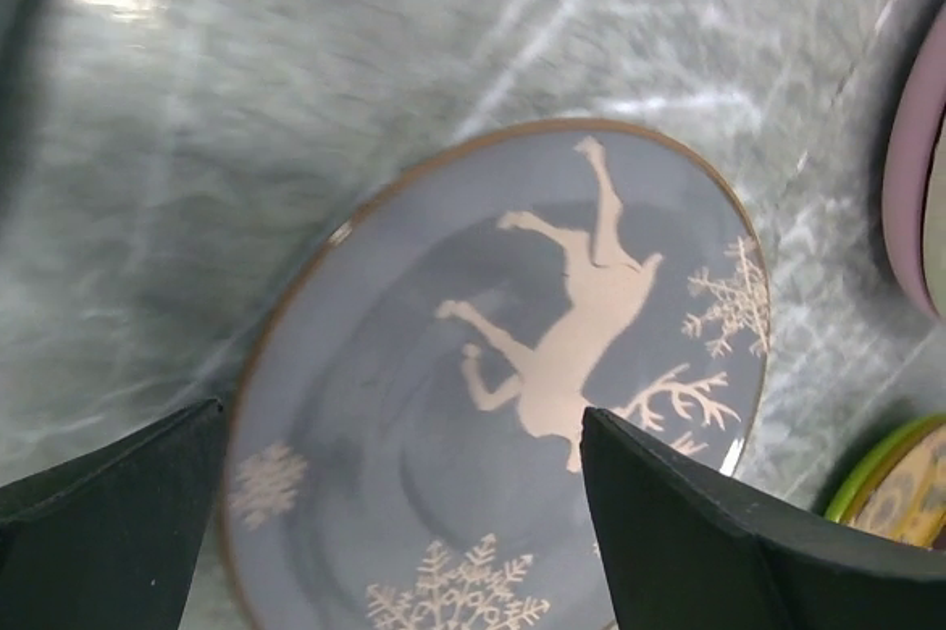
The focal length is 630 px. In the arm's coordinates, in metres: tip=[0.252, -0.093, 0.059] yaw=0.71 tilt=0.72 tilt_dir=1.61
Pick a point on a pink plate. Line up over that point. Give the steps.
Pink plate: pixel (916, 130)
Where the gripper would land: (345, 367)
Gap right in the image ≈ 0.233 m
Gap up in the image ≈ 0.066 m
Image right, in the arm's axes = (cos(yaw), sin(yaw)) = (cos(0.71), sin(0.71)) = (0.758, 0.652)
Image up, in the arm's axes = (-sin(yaw), cos(yaw)) = (-0.652, 0.758)
Move = gap right × image right + gap up × image up = 0.233 × (0.758, 0.652) + 0.066 × (-0.652, 0.758) = (0.134, 0.202) m
Target = tip + move = (0.252, -0.093) + (0.134, 0.202) = (0.386, 0.109) m
Length of the move = √(0.134² + 0.202²) = 0.242 m
Lined up before moving (within 0.02 m)? 0.242 ≥ 0.02, so no
